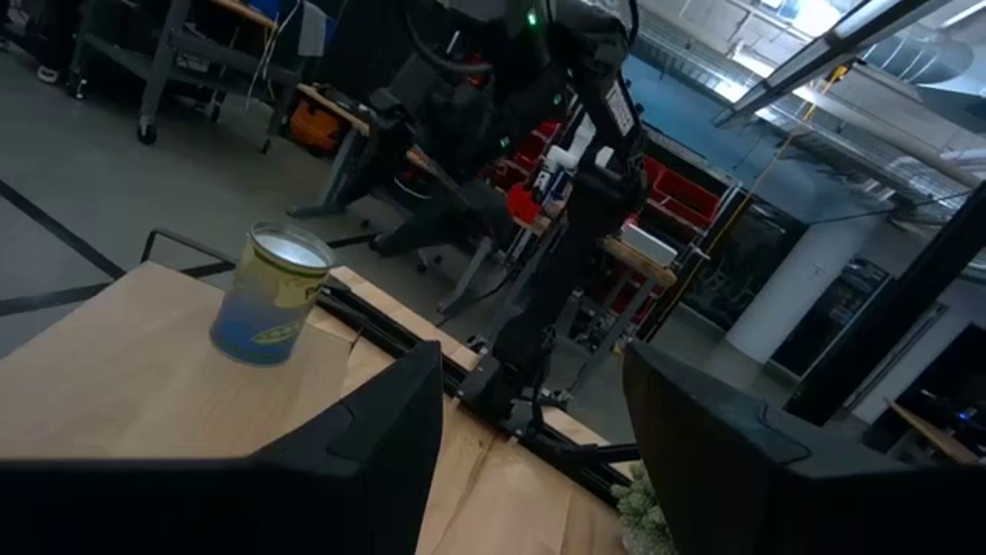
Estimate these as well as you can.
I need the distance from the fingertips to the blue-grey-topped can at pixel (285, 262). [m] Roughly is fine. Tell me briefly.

My estimate: 0.32 meters.

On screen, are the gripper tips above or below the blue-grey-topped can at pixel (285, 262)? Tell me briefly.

In the image, the gripper tips are below the blue-grey-topped can at pixel (285, 262).

